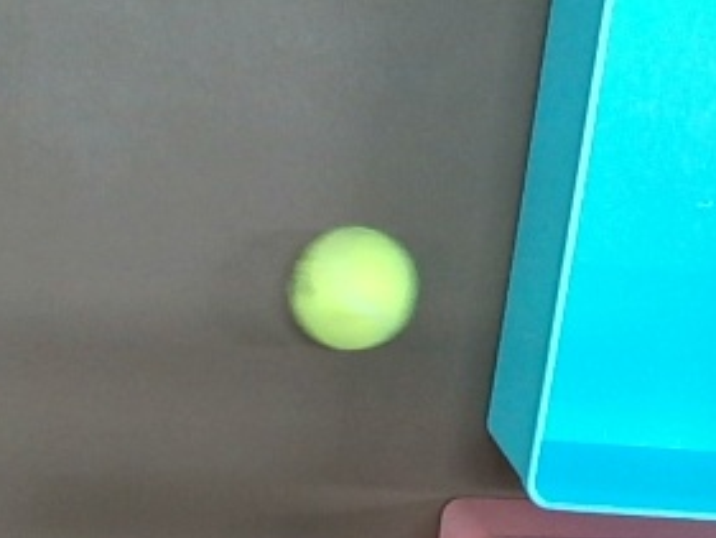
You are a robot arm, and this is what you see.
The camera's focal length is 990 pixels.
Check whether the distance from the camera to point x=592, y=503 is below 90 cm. yes
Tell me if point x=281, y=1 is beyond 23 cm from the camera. yes
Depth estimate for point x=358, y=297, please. I'd estimate 53.4 cm.
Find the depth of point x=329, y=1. Maybe 57.4 cm.
